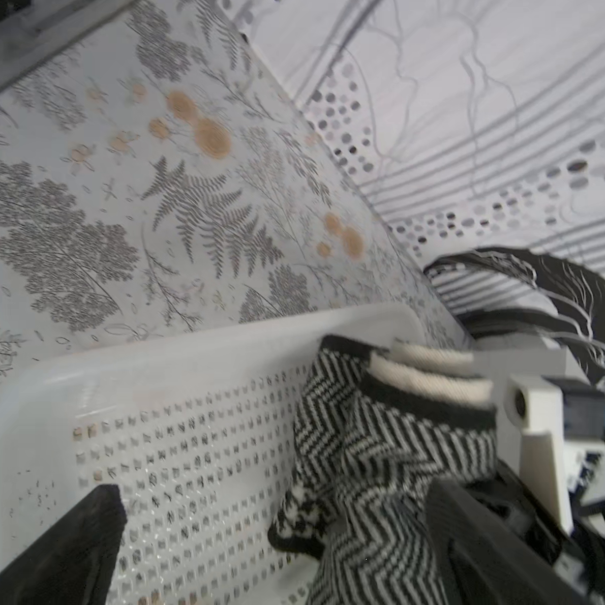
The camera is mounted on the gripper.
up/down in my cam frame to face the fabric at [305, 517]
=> down
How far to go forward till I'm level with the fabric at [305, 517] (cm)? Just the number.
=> 11.8
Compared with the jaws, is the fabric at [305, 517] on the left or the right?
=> right
